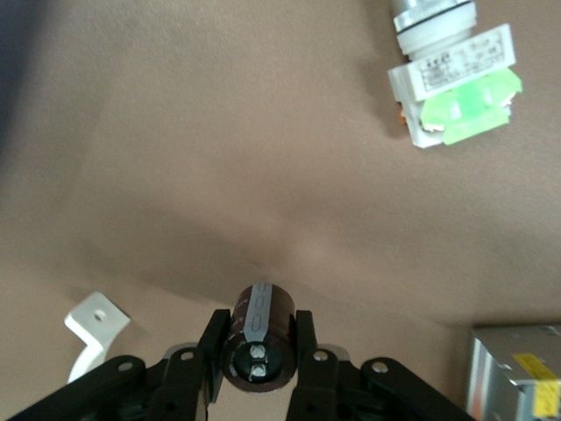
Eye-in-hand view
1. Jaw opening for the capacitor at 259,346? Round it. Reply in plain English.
The width of the capacitor at 259,346 is 3 cm.
